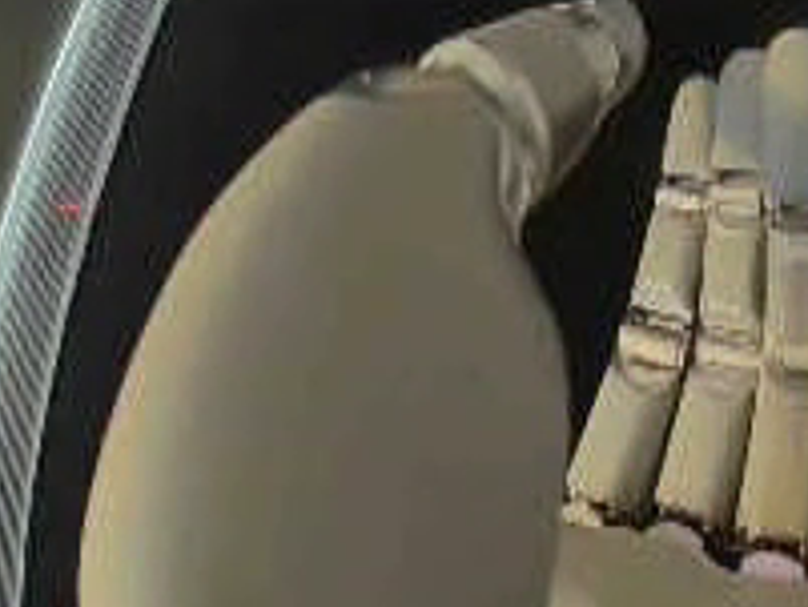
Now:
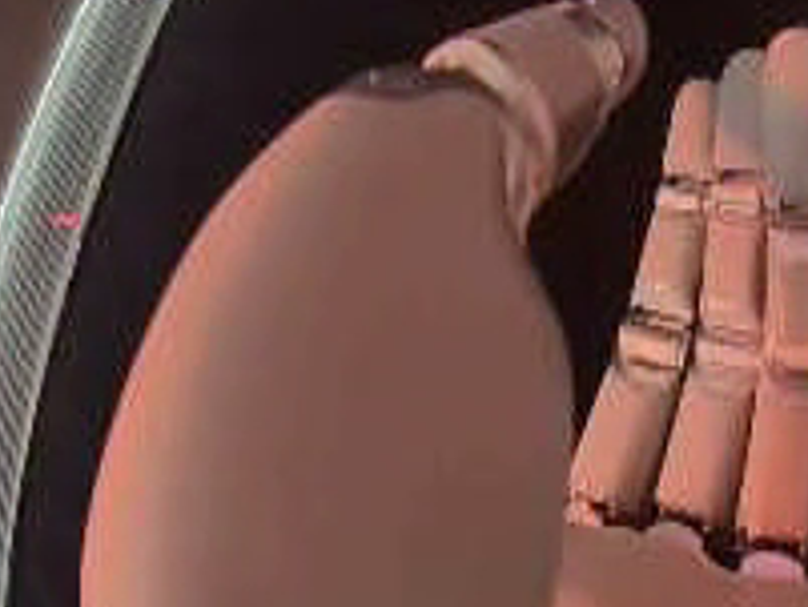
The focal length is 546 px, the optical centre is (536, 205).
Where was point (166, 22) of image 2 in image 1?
[169, 12]
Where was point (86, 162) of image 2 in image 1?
[93, 155]
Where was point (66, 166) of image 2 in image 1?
[73, 160]
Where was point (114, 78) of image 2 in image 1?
[118, 70]
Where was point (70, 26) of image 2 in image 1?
[73, 20]
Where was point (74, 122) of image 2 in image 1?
[79, 115]
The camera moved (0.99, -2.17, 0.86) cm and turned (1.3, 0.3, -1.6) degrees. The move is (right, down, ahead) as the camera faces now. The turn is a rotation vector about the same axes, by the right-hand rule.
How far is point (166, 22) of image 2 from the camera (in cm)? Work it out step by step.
In image 1: (169, 12)
Lens distortion: too large to triangulate
Depth by eye ≈ 130.9 cm
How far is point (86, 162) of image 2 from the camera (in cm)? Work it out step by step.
In image 1: (93, 155)
Lens distortion: too large to triangulate
Depth by eye ≈ 111.0 cm
